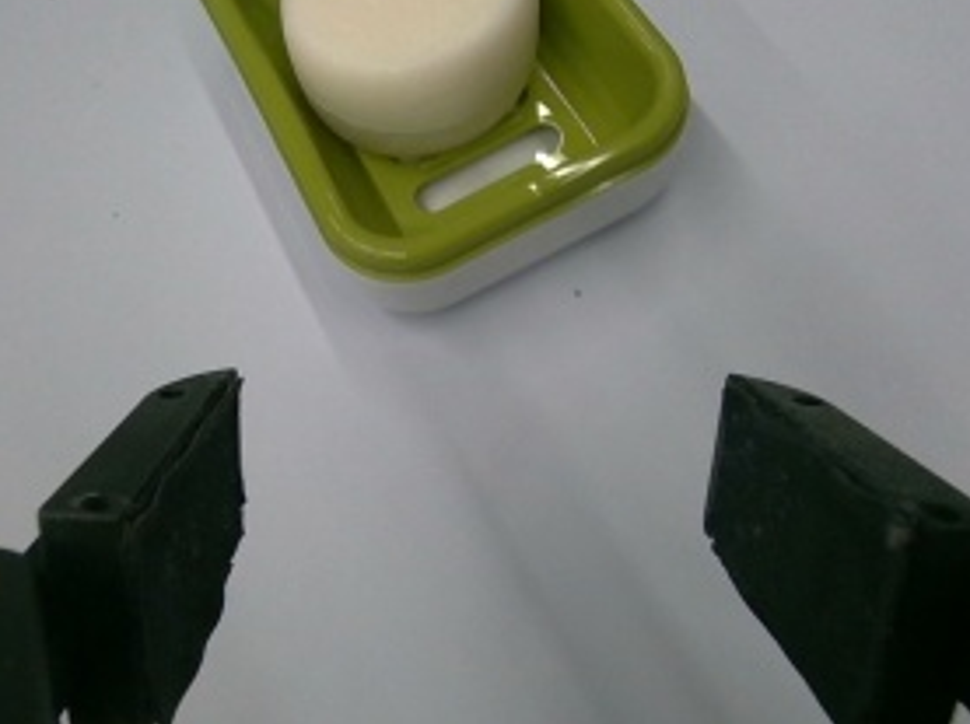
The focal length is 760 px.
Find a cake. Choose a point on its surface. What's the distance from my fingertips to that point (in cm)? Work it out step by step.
Where the fingertips would meet: at (461, 407), depth ~ 11.2 cm
Cake: at (411, 33), depth ~ 17.7 cm
Forward = object depth - fingertip depth = 17.7 - 11.2 = 6.5 cm
Right of the fingertips ~ -0.7 cm
Down from the fingertips ~ -8.3 cm
Distance = sqrt(forward**2 + right**2 + down**2) = sqrt(6.5**2 + (-0.7)**2 + (-8.3)**2) = 10.6 cm
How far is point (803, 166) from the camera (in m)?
0.199
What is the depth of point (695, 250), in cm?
19.7
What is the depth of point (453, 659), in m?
0.177
